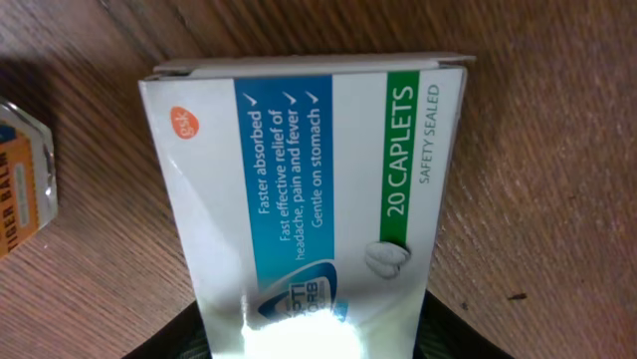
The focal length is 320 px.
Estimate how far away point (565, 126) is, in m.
0.09
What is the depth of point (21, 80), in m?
0.07
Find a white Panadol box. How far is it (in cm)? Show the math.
Position in the image: (304, 141)
Endpoints: (172, 206), (440, 206)
Apparent size = 440 − 172 = 268 px
Physical size ≈ 5.1 cm
Depth = focal length × physical size / apparent size = 320 × 5.1 / 268 = 6.1 cm
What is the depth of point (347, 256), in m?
0.07
